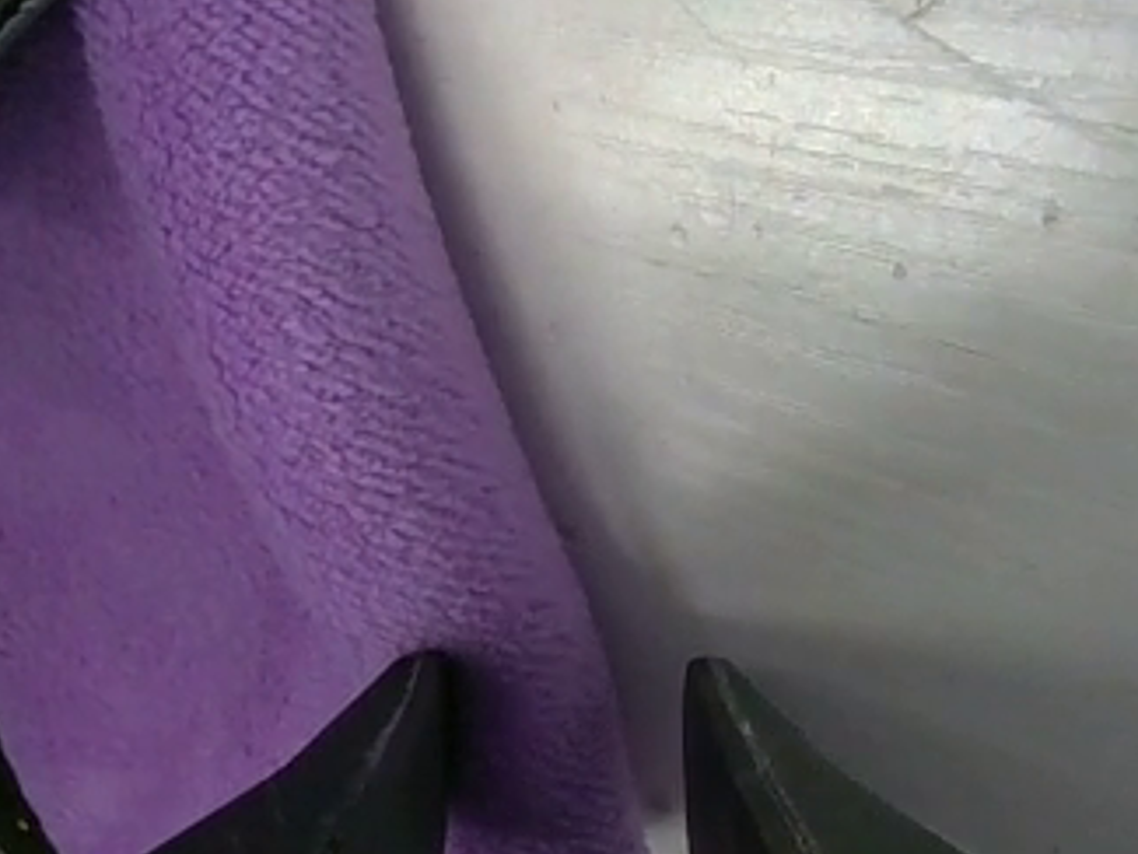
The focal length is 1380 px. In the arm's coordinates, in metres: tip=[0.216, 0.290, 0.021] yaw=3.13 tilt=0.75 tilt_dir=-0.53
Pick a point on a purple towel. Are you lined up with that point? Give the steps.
Purple towel: pixel (148, 344)
Spot straight below the gripper: (565, 688)
Gap right in the picture ~ -0.062 m
Gap up in the picture ~ 0.024 m
Picture right, in the arm's axes = (cos(yaw), sin(yaw)) = (cos(3.13), sin(3.13)) = (-1.000, 0.012)
Picture up, in the arm's axes = (-sin(yaw), cos(yaw)) = (-0.012, -1.000)
Move = gap right * picture right + gap up * picture up = -0.062 * (-1.000, 0.012) + 0.024 * (-0.012, -1.000) = (0.062, -0.025) m
New position = tip + move = (0.216, 0.290) + (0.062, -0.025) = (0.278, 0.265) m
Distance to move = sqrt(0.062**2 + (-0.025)**2) = 0.067 m
Lined up (within 0.02 m)? 0.067 >= 0.02, so no
